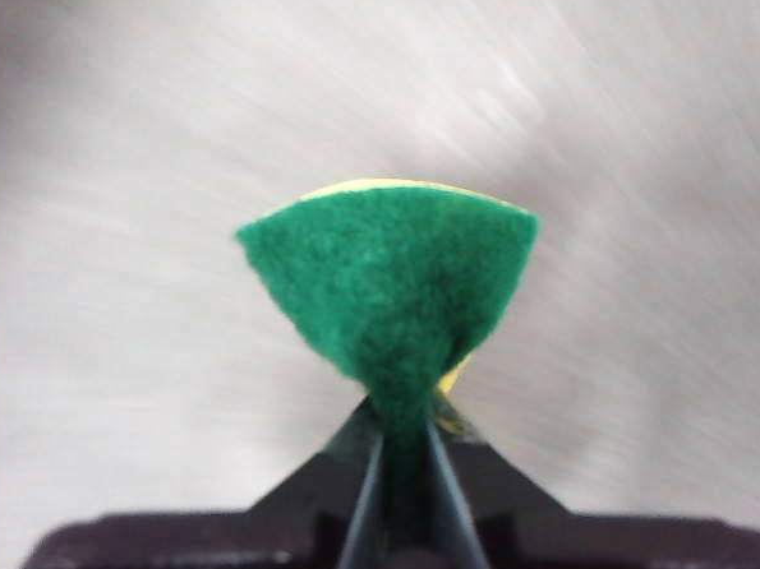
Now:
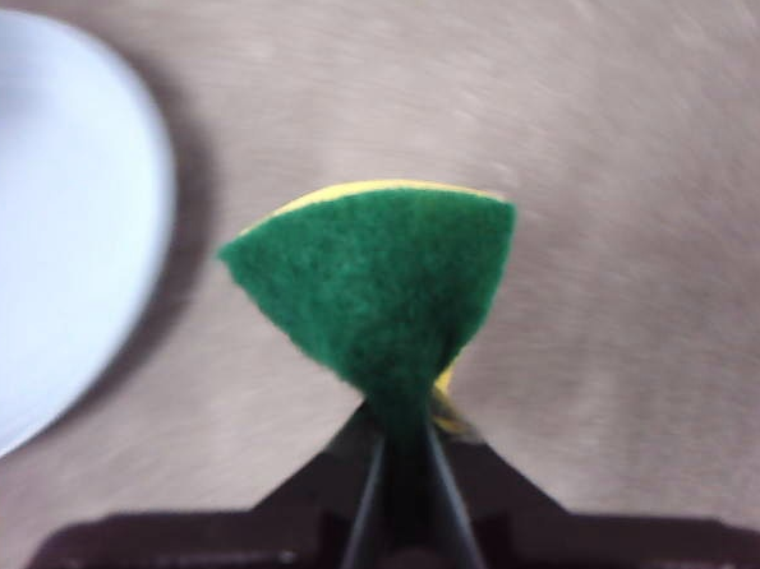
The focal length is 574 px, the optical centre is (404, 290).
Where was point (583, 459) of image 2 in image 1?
[601, 482]
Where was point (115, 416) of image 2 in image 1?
[19, 368]
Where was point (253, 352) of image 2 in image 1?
[196, 304]
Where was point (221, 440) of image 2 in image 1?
[149, 412]
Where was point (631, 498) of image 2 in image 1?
hidden
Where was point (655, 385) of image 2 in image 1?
[707, 399]
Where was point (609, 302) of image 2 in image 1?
[663, 285]
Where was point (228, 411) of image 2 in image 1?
[159, 376]
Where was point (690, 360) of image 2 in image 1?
[756, 370]
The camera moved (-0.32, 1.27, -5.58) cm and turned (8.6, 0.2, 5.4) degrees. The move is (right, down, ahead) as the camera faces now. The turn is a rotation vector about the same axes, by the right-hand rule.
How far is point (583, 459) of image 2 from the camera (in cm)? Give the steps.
Same point in image 1: (601, 482)
Lens distortion: small
Without the rotation = (601, 482) rotated by (-8.6, -0.2, -5.4) degrees = (633, 562)
Parallax in y = 562 - 459 = 103 px
Pixels from centre = 562 - 290 = 272 px
Depth = (focal length * move down - pixels from centre * move ahead) / parallax = (574 * 1.27 - 272 * (-5.58)) / 103 = (728.98 - (-1517.76)) / 103 = 2246.74 / 103 = 21.8 cm
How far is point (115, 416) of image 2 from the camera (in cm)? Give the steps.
Same point in image 1: (19, 368)
Lens distortion: small
Without the rotation = (19, 368) rotated by (-8.6, -0.2, -5.4) degrees = (15, 497)
Parallax in x = 15 - 115 = -100 px
Pixels from centre = 15 - 404 = -389 px
Depth = (focal length * move right - pixels from centre * move ahead) / parallax = (574 * (-0.32) - (-389) * (-5.58)) / (-100) = (-183.68 - 2170.62) / (-100) = -2354.3 / (-100) = 23.5 cm
